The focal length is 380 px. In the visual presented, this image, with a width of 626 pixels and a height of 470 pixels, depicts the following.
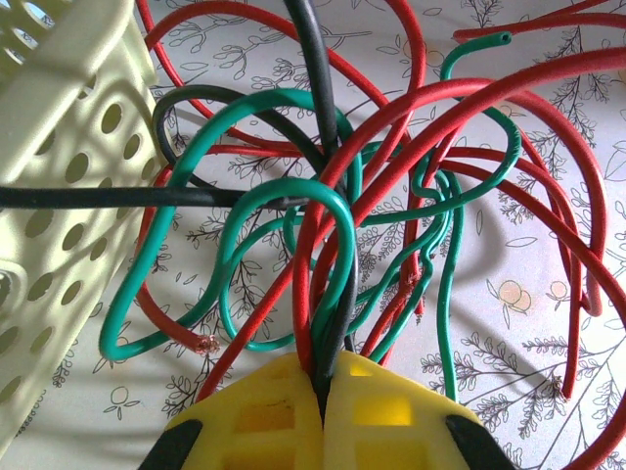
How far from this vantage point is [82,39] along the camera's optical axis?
6.5 centimetres

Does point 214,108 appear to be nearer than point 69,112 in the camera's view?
No

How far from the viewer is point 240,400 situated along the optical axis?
7.1 centimetres

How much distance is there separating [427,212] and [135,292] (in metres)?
0.081

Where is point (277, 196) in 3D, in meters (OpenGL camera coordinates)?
(-0.007, 0.007, -0.066)

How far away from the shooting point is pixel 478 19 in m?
0.182

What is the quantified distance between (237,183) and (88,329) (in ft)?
0.244

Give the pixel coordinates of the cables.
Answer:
(328, 295)

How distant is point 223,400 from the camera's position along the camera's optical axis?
0.070 meters

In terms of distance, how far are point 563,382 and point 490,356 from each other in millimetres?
28

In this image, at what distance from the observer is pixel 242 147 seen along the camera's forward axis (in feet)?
0.496

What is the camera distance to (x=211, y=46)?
0.166 metres

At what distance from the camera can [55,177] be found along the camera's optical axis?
0.268 feet

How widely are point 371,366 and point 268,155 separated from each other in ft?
0.323

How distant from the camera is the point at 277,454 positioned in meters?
0.059

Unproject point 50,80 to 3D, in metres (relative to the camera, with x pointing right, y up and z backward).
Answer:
(-0.044, 0.026, -0.063)

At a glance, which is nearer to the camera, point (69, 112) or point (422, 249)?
point (69, 112)

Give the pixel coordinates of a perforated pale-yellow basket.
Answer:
(58, 174)

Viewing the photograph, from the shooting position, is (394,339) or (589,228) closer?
(394,339)
